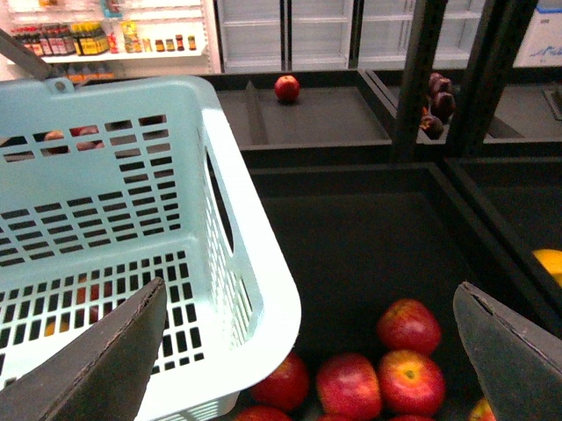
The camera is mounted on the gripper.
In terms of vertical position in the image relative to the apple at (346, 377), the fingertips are further up.
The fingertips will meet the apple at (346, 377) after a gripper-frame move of 6.6 cm to the right, 29.0 cm down and 17.5 cm forward.
